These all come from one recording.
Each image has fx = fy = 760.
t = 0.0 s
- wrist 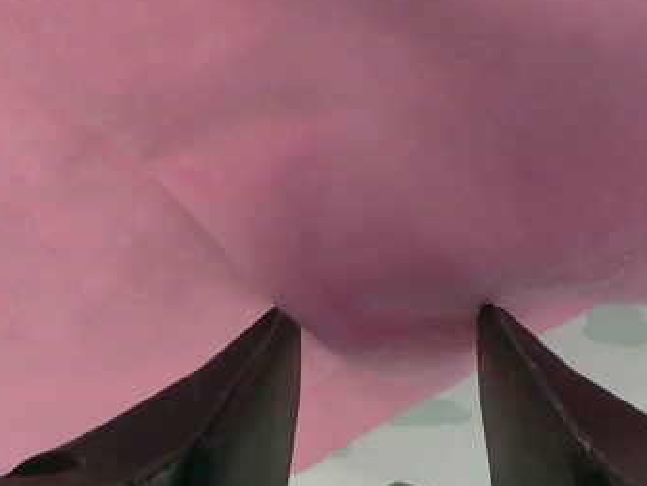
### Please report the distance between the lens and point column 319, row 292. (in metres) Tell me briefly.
Its depth is about 0.142 m.

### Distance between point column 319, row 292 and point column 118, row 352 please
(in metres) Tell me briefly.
Approximately 0.054 m.

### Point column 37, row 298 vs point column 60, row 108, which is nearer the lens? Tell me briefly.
Looks like point column 60, row 108.

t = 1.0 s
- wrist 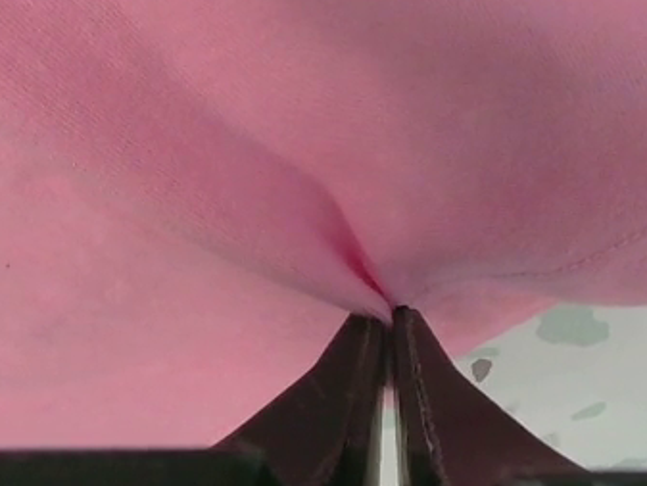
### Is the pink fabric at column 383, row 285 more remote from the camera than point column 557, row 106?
yes

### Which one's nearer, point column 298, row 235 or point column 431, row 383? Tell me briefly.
The closer one is point column 431, row 383.

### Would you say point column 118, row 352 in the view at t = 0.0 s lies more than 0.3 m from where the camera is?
no

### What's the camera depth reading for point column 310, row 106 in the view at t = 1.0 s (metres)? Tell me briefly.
Point column 310, row 106 in the view at t = 1.0 s sits about 0.124 m away.

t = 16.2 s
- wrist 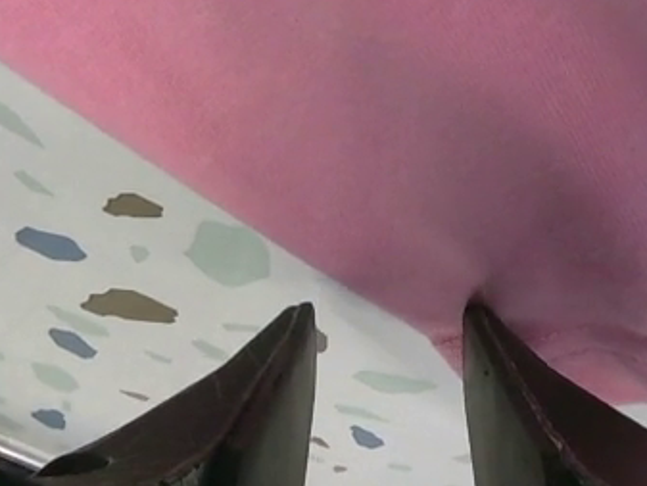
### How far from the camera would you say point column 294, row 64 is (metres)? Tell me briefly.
That's 0.109 m.

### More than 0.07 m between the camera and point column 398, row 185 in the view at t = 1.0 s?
yes

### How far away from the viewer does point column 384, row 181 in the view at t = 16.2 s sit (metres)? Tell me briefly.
Looks like 0.124 m.

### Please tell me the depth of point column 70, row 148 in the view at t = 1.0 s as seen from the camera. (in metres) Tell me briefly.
It's 0.123 m away.

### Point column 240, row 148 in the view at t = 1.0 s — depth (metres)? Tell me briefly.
0.128 m from the camera.

